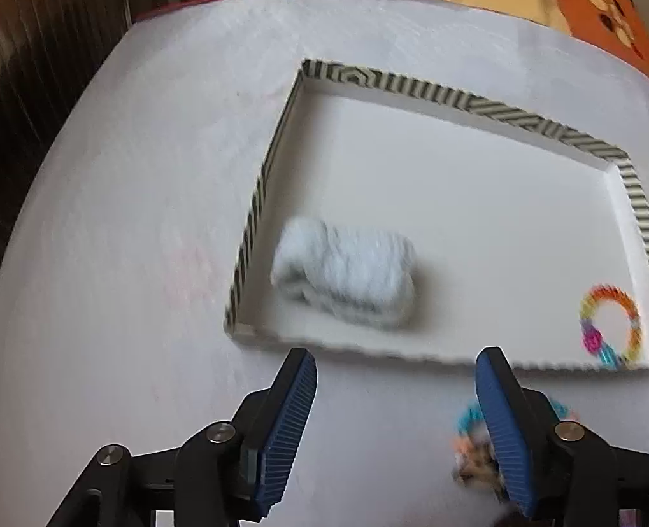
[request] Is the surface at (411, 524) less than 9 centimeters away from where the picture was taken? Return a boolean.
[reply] false
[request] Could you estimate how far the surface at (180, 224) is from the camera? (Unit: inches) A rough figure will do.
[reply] It's 10 inches away.
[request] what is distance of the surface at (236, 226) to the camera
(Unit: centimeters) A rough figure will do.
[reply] Somewhere near 26 centimeters.
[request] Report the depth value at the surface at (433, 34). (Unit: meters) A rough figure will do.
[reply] 0.33 meters from the camera.
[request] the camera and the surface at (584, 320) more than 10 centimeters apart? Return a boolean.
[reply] true
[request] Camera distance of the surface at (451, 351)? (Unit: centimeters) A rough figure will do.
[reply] 23 centimeters or so.
